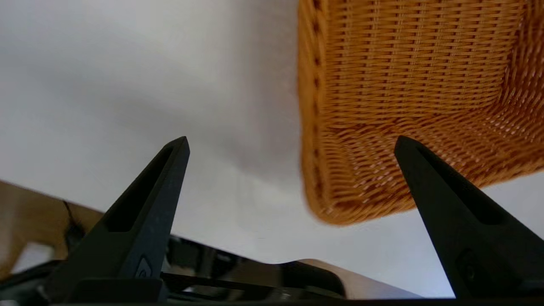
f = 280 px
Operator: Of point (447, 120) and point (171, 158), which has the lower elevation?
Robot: Point (447, 120)
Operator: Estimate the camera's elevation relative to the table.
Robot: 0.215 m
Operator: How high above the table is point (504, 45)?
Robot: 0.016 m
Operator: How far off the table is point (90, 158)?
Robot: 0.000 m
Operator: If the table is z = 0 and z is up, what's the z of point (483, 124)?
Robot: 0.032 m
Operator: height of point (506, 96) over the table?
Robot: 0.026 m
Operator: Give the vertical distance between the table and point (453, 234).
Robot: 0.169 m
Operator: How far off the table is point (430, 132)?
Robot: 0.025 m
